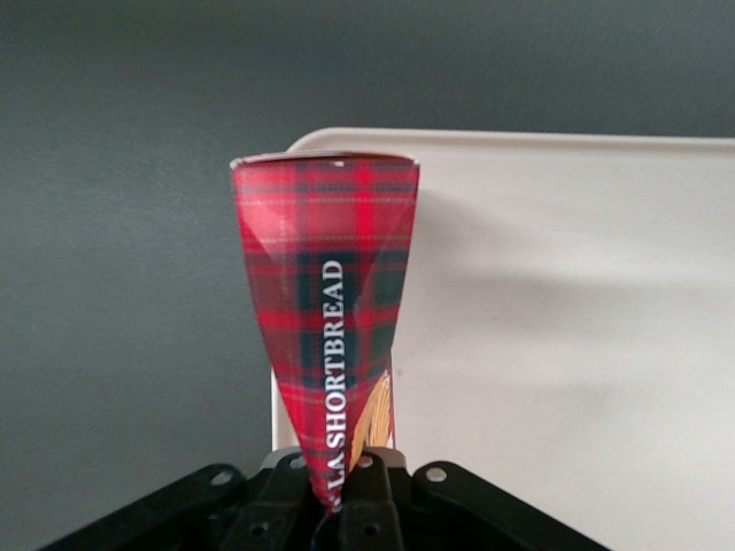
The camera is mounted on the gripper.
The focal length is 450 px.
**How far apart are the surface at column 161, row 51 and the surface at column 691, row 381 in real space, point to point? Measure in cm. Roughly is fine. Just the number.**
34

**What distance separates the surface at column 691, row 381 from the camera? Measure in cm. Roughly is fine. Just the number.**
25

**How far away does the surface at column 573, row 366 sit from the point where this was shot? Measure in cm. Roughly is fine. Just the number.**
25

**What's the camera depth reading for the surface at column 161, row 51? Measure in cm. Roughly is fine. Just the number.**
23

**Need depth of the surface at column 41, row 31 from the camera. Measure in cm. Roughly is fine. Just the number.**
23

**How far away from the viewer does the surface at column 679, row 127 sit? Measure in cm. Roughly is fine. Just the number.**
24

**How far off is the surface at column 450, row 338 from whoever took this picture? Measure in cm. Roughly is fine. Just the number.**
25

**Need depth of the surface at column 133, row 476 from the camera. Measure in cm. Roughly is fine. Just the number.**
26

